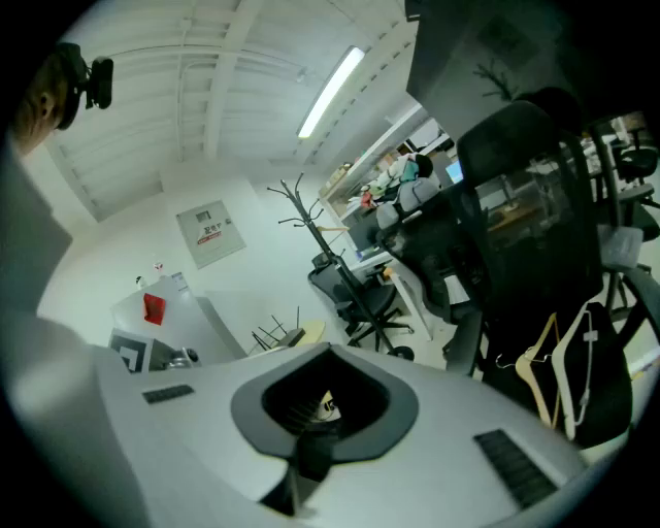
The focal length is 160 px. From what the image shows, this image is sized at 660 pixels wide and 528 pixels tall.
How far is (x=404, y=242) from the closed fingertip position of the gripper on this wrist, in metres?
0.76

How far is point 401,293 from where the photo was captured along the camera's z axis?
1102mm

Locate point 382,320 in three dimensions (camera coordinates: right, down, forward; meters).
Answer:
(0.567, 0.656, 1.608)

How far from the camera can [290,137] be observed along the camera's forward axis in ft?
6.56

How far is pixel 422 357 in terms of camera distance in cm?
102.7

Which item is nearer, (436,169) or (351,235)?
(436,169)

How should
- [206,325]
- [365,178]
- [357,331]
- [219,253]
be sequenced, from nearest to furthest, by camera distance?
[206,325]
[219,253]
[357,331]
[365,178]

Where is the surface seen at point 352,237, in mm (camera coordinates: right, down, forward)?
(297, -320, 2117)

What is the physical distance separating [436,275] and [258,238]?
58.73 inches

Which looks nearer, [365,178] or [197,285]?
[197,285]

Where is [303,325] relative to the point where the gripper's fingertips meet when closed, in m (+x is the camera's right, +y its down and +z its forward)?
(-0.217, 0.484, 1.120)

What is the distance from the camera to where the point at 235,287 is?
1182 mm

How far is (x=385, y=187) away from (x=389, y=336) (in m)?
1.49

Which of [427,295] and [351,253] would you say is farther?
[351,253]

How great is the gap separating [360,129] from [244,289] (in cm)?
279.6

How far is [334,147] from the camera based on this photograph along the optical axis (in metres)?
2.45

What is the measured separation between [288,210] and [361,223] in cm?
99.1

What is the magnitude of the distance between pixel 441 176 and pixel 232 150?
2.38m

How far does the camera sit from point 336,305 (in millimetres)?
1398

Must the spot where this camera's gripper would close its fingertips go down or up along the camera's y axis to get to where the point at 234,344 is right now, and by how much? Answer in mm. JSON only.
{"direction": "down", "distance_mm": 631}

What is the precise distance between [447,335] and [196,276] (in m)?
2.10

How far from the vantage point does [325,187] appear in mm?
2221

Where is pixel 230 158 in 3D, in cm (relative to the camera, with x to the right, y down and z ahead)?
(-123.2, -126.2, 151.2)

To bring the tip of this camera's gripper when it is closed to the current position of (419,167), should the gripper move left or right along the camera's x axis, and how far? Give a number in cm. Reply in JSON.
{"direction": "right", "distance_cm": 33.6}

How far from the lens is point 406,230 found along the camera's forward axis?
681 mm

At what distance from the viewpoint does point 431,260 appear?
2.396 feet

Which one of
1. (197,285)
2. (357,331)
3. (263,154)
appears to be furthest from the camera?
(263,154)
